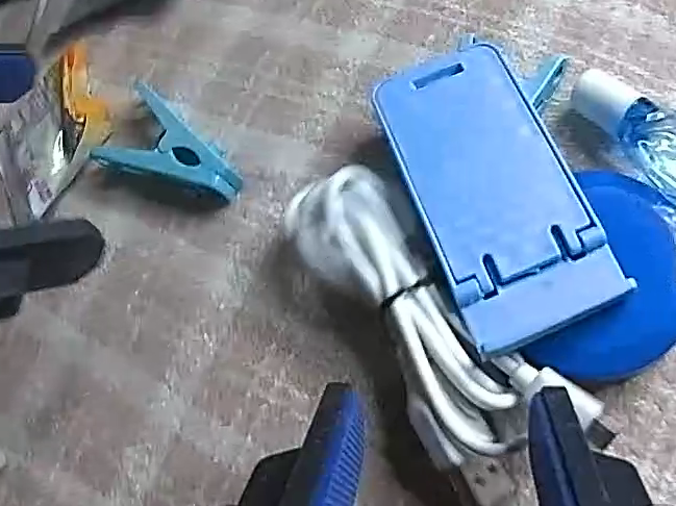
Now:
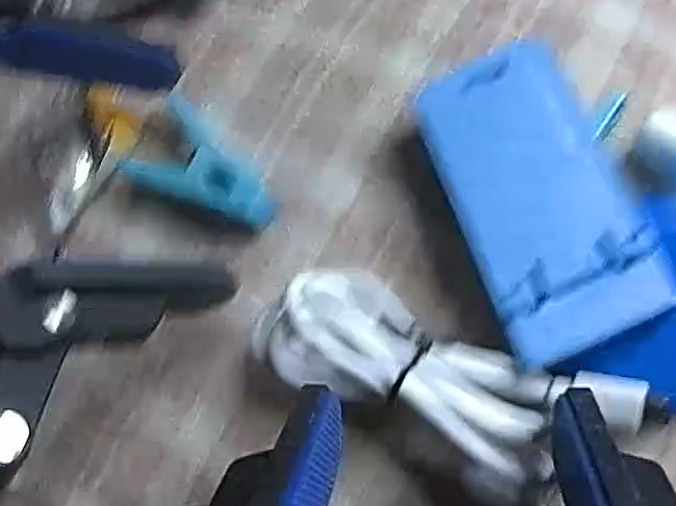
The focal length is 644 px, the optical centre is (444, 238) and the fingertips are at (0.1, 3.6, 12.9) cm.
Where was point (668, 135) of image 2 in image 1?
[603, 90]
